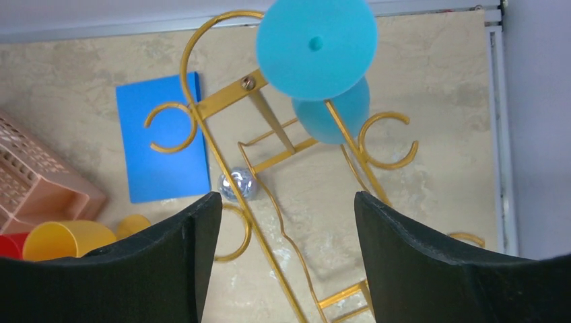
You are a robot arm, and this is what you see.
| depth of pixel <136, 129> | 548 mm |
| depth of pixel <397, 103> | 502 mm |
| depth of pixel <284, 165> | 518 mm |
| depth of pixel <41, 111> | 593 mm |
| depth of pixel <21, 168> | 580 mm |
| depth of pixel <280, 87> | 178 mm |
